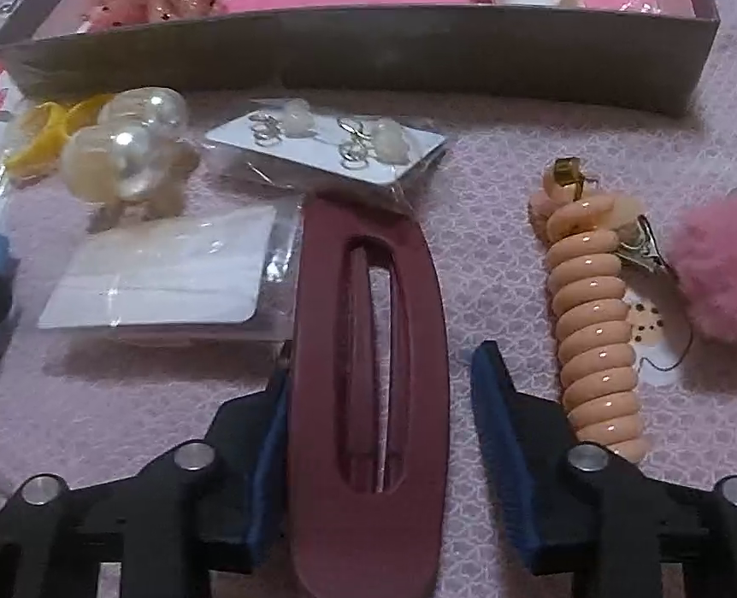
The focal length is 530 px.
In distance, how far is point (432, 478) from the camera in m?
0.101

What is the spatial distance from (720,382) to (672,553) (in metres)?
0.054

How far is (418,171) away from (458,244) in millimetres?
23

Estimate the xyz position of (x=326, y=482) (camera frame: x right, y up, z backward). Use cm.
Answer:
(-0.8, -3.6, -9.8)

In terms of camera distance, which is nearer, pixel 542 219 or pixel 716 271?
pixel 716 271

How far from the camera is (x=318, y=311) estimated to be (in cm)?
11.6

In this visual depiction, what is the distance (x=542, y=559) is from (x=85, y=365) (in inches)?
5.10

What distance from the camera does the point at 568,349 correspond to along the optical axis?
0.111 metres

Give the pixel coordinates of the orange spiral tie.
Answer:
[592, 316]

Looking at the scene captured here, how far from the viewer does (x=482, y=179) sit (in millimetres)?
142

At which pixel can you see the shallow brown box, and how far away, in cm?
(362, 55), 15.1 cm

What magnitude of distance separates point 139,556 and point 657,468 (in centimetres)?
10.1

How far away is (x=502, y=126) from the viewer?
0.487ft

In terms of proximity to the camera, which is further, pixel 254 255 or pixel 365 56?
pixel 365 56

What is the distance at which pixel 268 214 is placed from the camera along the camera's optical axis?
0.438ft

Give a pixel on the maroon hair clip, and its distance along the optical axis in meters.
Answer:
[370,393], 0.111 meters

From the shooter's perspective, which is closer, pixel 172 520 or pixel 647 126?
pixel 172 520

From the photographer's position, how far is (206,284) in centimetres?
12.3

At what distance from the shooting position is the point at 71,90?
7.65 inches

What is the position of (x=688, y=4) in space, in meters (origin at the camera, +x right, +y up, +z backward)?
(0.106, 0.094, -0.129)
